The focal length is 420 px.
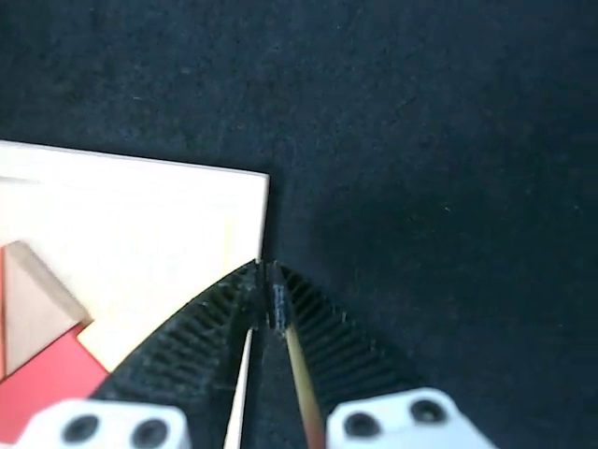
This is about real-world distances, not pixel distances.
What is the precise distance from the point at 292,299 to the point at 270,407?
0.219ft

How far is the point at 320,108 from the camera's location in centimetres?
13.7

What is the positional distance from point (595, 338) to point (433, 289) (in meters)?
0.06

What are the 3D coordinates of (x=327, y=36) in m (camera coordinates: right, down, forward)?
(0.011, -0.057, 0.132)

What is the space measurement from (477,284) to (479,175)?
38 millimetres

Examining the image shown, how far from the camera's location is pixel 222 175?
137 mm

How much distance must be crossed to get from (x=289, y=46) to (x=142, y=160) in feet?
0.20

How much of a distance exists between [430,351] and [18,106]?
0.16 metres

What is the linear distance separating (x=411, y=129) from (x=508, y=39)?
3.9 centimetres

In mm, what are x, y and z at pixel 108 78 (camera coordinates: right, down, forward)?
(-59, -45, 136)

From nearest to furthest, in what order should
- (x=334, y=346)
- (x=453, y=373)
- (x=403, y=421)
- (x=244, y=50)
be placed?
(x=403, y=421) → (x=334, y=346) → (x=244, y=50) → (x=453, y=373)

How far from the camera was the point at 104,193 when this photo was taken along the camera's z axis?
0.14 m

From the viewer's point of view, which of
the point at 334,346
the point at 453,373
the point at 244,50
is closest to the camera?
the point at 334,346

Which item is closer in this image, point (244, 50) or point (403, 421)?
point (403, 421)

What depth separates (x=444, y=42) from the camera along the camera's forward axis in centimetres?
13.2

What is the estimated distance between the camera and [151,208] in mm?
142

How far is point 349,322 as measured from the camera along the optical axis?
0.342ft

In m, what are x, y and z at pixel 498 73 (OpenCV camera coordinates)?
(0.064, -0.045, 0.134)

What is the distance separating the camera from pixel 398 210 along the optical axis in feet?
0.47

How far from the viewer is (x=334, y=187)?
0.14 meters

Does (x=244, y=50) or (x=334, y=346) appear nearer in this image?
(x=334, y=346)

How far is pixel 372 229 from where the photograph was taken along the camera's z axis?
14.4cm

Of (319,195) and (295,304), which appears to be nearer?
(295,304)
